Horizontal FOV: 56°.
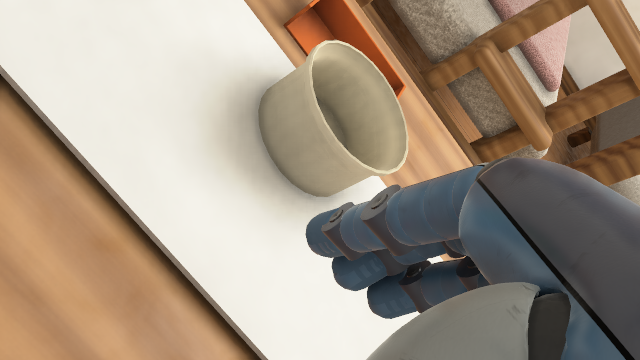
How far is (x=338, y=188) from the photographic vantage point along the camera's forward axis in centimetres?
46.1

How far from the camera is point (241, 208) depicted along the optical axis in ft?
1.328

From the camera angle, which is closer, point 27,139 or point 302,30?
point 27,139

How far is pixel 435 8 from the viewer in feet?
5.526

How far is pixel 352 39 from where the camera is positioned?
586mm

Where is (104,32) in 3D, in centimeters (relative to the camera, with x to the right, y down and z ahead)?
(-13.4, -9.2, 37.7)

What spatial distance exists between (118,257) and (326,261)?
161 millimetres

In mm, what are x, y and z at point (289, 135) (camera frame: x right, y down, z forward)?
(-22, -32, 431)

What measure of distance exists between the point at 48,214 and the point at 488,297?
28.8 centimetres

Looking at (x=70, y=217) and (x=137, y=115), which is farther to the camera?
(x=137, y=115)

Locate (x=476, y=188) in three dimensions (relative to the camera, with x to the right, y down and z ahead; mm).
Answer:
(29, 2, 114)

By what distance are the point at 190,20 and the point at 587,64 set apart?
404.9 centimetres

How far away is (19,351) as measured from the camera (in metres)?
0.282

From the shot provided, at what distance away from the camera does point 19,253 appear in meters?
0.299

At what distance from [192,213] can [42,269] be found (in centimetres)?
9.5

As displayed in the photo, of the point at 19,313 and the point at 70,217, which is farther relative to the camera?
the point at 70,217

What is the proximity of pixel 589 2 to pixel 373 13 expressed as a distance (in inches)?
21.75

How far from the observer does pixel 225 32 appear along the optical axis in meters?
0.463

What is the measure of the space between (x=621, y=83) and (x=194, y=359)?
1.528 metres

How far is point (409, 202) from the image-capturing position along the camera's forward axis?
0.140 meters

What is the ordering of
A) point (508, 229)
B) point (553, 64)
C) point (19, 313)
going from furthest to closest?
point (553, 64) > point (19, 313) > point (508, 229)

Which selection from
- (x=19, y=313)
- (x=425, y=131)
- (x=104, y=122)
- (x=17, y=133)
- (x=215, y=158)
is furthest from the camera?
(x=425, y=131)

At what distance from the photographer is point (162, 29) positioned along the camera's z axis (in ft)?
1.362
